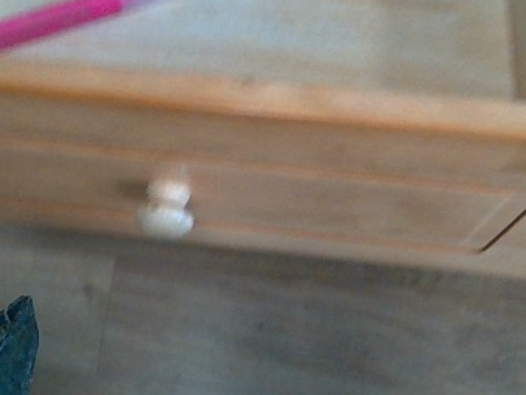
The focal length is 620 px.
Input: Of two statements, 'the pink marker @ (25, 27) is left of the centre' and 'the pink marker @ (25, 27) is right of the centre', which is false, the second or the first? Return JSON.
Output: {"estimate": "the second"}
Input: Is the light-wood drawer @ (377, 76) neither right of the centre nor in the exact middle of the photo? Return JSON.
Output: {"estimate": "no"}
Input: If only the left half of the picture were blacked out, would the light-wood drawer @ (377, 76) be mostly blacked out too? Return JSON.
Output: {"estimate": "no"}
